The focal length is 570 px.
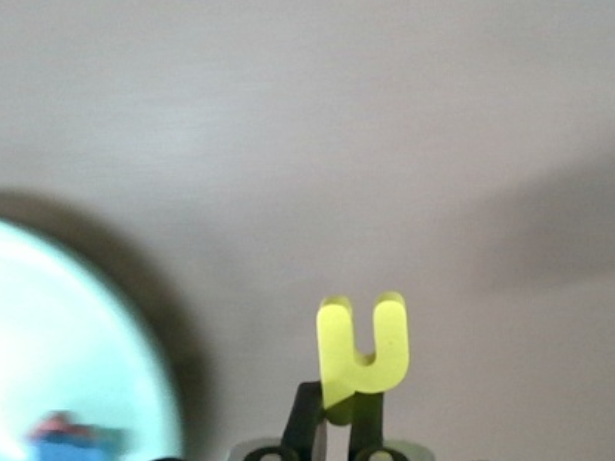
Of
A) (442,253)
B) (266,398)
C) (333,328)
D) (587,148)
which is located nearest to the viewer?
(333,328)

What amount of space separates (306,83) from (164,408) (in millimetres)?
161

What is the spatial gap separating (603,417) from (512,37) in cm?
17.1

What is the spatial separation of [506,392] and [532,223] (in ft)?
0.26

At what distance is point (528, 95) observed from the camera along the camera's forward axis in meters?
0.21

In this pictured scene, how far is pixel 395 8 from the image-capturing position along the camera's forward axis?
0.713 ft

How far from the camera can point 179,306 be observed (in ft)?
0.92

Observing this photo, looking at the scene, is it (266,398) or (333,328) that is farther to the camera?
(266,398)

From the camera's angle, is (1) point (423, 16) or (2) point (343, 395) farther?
(1) point (423, 16)

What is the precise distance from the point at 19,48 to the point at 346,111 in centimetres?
14.7

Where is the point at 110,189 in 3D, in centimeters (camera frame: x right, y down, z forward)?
(-8.8, -1.9, 27.1)

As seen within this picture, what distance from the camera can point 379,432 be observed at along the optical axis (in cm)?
13.2

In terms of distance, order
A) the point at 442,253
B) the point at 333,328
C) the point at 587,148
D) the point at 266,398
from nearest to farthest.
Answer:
the point at 333,328
the point at 587,148
the point at 442,253
the point at 266,398

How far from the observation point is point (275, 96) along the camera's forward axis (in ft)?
0.79

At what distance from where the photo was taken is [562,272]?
231 mm

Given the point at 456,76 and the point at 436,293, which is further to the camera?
the point at 436,293

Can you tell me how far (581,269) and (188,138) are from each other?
0.579 feet

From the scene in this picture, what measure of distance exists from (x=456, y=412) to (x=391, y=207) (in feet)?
0.34

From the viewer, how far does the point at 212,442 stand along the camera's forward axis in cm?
29.8

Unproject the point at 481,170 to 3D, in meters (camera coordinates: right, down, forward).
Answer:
(0.071, -0.024, 0.227)

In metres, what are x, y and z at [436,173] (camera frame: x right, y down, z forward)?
(0.053, -0.024, 0.232)

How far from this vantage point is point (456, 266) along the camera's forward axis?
24.1cm

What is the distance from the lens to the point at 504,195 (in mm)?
227
